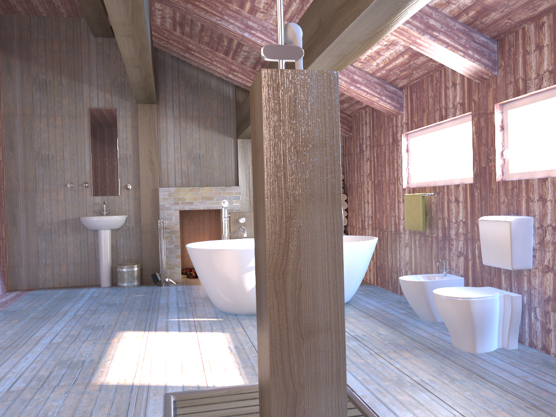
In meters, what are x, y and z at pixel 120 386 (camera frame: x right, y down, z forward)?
(-0.92, 1.04, 2.82)

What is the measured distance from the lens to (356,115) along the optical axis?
253 inches

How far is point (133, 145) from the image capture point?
6680 mm

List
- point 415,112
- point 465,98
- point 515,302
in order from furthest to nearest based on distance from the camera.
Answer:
point 415,112
point 465,98
point 515,302

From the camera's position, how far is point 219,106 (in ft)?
22.8

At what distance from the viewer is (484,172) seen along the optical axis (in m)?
3.78

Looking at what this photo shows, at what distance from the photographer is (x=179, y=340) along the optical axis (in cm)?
376

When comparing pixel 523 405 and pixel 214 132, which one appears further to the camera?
pixel 214 132

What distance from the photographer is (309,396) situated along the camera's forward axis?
1.56 meters

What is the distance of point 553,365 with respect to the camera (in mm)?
2964

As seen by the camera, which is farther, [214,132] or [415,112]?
[214,132]

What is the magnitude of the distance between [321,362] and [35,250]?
5.91 meters

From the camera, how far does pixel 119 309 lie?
16.2 ft

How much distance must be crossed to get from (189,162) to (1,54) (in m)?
2.78

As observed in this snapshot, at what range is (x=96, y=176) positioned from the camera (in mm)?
6548

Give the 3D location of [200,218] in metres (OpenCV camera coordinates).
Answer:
(-1.29, 0.17, 8.05)

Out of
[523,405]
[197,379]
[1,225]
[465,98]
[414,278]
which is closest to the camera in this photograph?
[523,405]

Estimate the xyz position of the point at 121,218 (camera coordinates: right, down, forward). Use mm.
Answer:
(-2049, 124, 6299)

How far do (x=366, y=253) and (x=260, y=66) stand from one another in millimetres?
2863

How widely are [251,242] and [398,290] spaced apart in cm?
172

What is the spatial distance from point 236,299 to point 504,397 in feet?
8.08

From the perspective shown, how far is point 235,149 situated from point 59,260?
2848 millimetres

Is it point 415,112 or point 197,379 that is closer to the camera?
point 197,379
